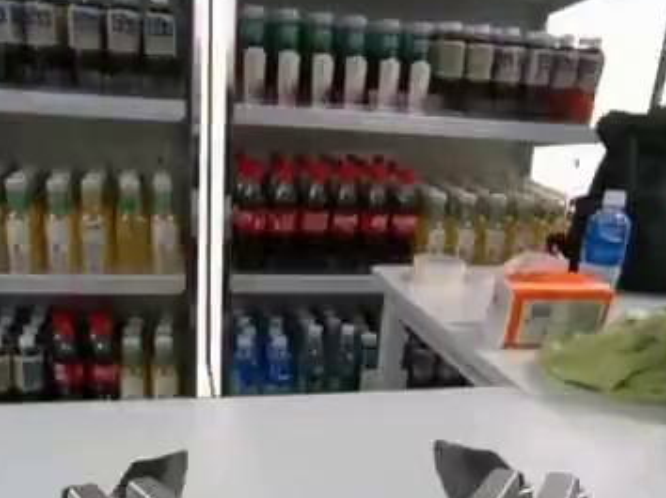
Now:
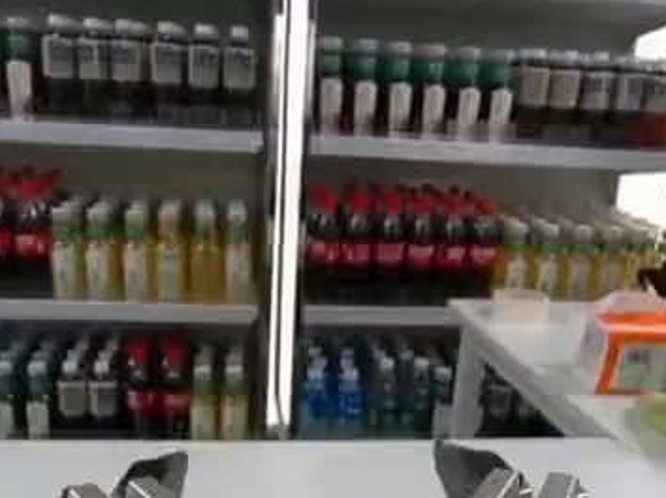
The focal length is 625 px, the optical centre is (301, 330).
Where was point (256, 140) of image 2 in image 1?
[179, 109]
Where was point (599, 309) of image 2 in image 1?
[507, 270]
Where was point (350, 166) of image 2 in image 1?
[275, 136]
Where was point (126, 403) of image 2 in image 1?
[54, 376]
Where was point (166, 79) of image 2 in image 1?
[84, 45]
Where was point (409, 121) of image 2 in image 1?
[332, 91]
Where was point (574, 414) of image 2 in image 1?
[485, 369]
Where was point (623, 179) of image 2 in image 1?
[536, 151]
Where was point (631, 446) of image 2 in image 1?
[533, 394]
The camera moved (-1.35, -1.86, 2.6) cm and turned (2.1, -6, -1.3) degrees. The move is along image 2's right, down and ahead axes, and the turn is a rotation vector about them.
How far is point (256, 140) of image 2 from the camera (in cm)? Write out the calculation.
Same point in image 1: (179, 109)
Lens distortion: small
Corrected for the turn = (179, 109) rotated by (-2.1, 6, 1.3) degrees = (252, 135)
Disparity in y = 135 − 140 = -5 px, too small to triangulate
Depth ≈ 127.9 cm
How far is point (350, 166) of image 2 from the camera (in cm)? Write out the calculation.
Same point in image 1: (275, 136)
Lens distortion: small
Corrected for the turn = (275, 136) rotated by (-2.1, 6, 1.3) degrees = (345, 161)
Disparity in x = 345 − 350 = -5 px, too small to triangulate
Depth ≈ 158.2 cm
